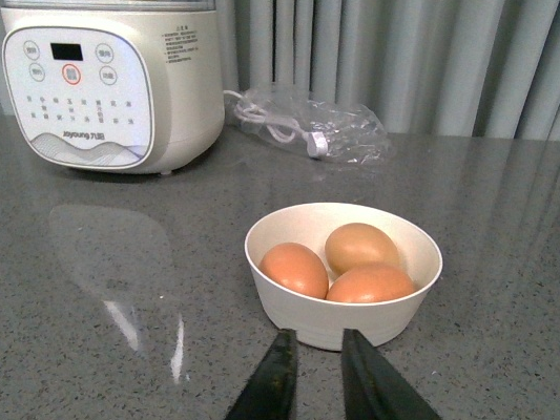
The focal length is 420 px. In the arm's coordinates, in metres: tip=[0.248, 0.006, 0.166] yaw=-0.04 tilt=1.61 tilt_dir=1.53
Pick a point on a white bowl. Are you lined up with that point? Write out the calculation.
White bowl: pixel (307, 306)
Where the gripper would land, going straight down: below the picture
Error right in the picture ≈ 0.007 m
Error up in the picture ≈ 0.098 m
Picture right, in the arm's axes = (cos(yaw), sin(yaw)) = (cos(-0.04), sin(-0.04)) = (0.999, -0.040)
Picture up, in the arm's axes = (-sin(yaw), cos(yaw)) = (0.040, 0.999)
Move = error right × picture right + error up × picture up = 0.007 × (0.999, -0.040) + 0.098 × (0.040, 0.999) = (0.011, 0.098) m
New position = tip + move = (0.248, 0.006) + (0.011, 0.098) = (0.259, 0.104) m
Distance to move = √(0.011² + 0.098²) = 0.099 m
Lined up (within 0.02 m)? 0.099 ≥ 0.02, so no
